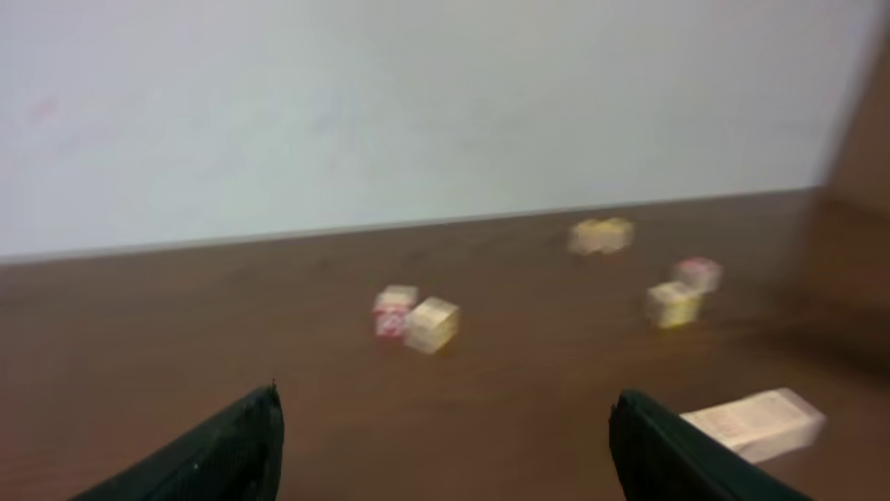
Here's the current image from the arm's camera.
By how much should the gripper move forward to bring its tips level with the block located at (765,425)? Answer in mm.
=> 151
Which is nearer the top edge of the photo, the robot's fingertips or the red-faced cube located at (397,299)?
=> the red-faced cube located at (397,299)
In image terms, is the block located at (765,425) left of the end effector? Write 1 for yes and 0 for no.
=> 0
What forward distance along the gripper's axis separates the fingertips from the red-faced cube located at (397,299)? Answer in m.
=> 0.286
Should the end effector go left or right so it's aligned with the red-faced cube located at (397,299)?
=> left
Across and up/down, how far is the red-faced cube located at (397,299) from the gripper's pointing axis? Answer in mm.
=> 48 to the left and 153 down
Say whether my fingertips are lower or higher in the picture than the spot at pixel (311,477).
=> higher
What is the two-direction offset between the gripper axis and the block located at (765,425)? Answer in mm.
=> 216 to the right and 168 down
